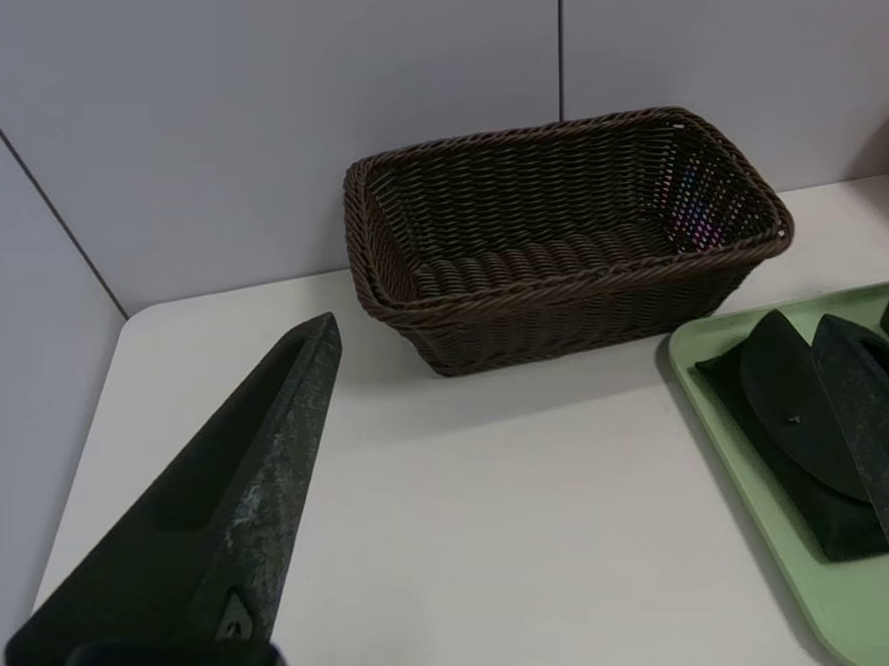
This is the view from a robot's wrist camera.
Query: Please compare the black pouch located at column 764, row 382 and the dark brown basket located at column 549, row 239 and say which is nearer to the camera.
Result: black pouch
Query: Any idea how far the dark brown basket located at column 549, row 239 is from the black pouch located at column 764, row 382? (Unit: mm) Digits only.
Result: 242
